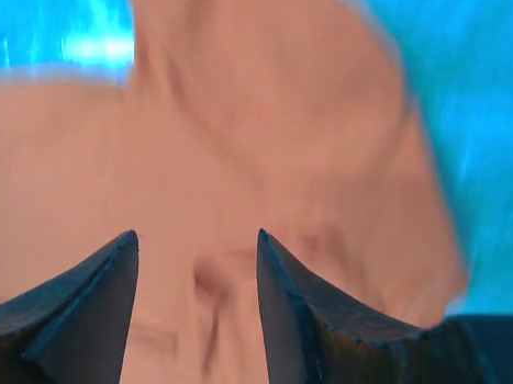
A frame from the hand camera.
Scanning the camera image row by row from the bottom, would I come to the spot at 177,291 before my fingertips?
yes

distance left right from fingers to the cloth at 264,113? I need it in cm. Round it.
right: 4

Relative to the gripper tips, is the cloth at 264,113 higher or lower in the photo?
higher

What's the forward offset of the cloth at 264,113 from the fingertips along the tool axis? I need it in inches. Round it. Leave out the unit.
5

